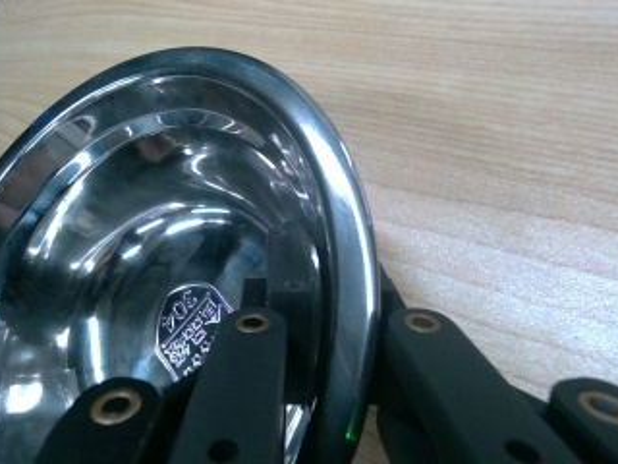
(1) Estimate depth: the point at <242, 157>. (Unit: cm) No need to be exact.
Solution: 12 centimeters
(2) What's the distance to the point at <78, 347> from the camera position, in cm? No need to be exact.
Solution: 13 centimeters
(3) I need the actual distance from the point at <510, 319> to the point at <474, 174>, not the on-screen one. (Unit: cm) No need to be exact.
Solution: 4 centimeters
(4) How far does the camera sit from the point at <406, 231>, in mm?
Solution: 123 millimeters
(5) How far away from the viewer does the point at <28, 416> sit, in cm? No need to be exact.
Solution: 12 centimeters
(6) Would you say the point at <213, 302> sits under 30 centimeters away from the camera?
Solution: Yes
